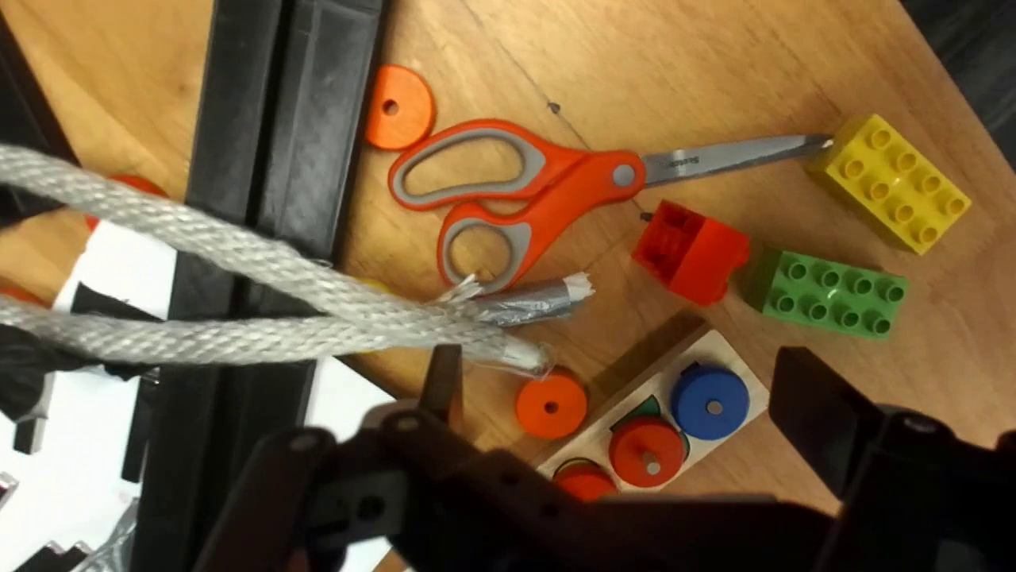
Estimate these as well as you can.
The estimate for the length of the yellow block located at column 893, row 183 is 6 centimeters.
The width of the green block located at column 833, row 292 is 3 centimeters.
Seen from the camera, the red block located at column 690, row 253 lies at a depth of 22 centimeters.
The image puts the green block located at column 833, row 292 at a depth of 27 centimeters.
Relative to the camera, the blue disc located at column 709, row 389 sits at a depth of 28 centimeters.
